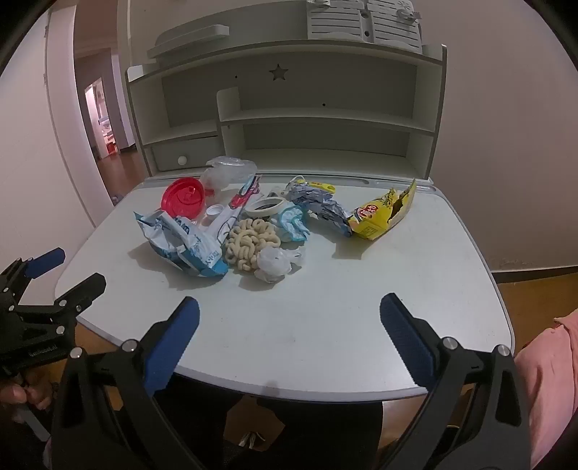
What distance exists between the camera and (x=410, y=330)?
0.254ft

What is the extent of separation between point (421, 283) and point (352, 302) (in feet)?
0.33

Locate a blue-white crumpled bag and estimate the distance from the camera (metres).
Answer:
[184, 242], 0.247 metres

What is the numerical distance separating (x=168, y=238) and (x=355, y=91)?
0.54 m

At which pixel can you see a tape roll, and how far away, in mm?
(266,207), 326 mm

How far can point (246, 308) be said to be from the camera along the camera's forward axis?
234 mm

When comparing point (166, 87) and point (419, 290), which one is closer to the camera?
point (419, 290)

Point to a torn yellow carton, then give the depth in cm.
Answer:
(383, 213), 24.8 cm

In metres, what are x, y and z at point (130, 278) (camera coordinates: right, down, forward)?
(-0.241, 0.062, 0.267)

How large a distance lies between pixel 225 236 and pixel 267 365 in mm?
179

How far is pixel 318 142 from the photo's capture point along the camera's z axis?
57.3cm

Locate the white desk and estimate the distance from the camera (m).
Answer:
[325,325], 0.216 m

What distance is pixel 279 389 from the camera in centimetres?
16.7

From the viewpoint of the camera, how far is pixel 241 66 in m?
0.45

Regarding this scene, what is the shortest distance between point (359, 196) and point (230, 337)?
324 mm

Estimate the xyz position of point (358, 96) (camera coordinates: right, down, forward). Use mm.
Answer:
(176, -363, 470)

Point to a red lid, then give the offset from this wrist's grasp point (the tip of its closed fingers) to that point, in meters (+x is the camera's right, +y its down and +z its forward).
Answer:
(184, 197), offset (-0.188, -0.106, 0.227)

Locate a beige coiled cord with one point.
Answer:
(251, 242)

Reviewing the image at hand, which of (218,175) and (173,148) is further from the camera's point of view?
(173,148)

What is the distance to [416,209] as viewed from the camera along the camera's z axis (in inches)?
14.17

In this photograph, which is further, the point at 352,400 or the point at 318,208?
the point at 318,208

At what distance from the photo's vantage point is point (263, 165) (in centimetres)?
51.1

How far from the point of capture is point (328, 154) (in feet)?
1.83
